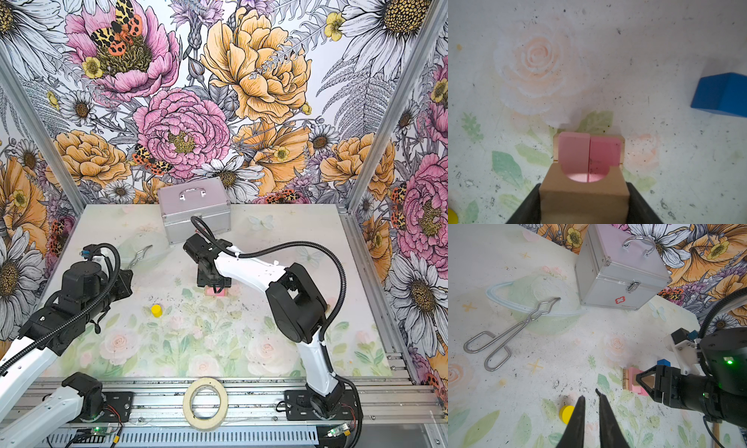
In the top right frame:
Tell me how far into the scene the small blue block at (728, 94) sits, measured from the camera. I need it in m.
About 0.117 metres
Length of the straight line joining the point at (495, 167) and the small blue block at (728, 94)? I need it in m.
About 0.245 metres
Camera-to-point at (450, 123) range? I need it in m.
About 0.130 metres
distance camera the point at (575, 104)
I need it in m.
About 0.138 metres
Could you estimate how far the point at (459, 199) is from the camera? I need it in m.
About 0.139 metres
